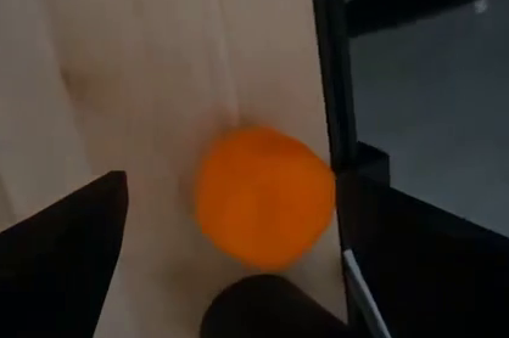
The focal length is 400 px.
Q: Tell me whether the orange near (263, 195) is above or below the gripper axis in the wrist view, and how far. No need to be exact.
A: down 2 inches
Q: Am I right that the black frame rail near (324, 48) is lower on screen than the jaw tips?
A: no
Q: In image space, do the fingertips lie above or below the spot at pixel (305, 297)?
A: above
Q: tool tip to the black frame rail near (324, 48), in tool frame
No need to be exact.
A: right 3 inches, up 0 inches, forward 7 inches
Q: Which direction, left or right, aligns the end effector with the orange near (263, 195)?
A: right
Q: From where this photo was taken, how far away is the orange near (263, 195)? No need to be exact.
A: 9 inches
